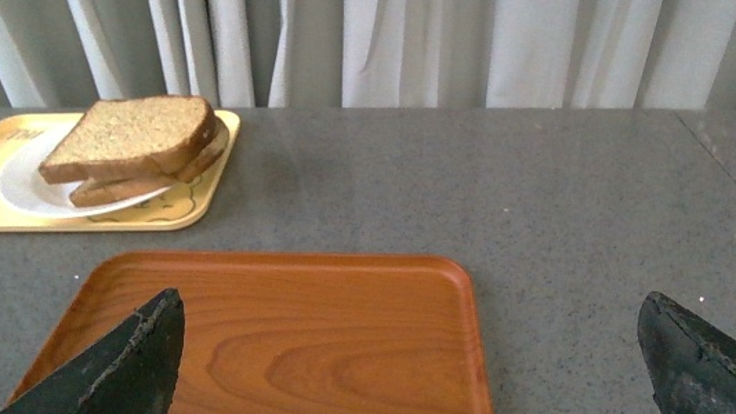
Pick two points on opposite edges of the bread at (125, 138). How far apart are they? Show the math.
Actual span ≈ 14.2 cm
Opposite edges: (59, 145), (214, 131)
Span in pixels = √((214 - 59)² + (145 - 131)²) = 156 px
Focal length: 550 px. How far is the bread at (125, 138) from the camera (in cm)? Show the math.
Distance = focal length · actual span / span in pixels = 550 · 14.2 / 156 = 50.1 cm
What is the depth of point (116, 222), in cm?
51.6
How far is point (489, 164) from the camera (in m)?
0.592
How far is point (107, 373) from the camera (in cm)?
7.4
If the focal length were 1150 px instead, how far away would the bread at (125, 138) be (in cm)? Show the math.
Distance = focal length · actual span / span in pixels = 1150 · 14.2 / 156 = 104.7 cm
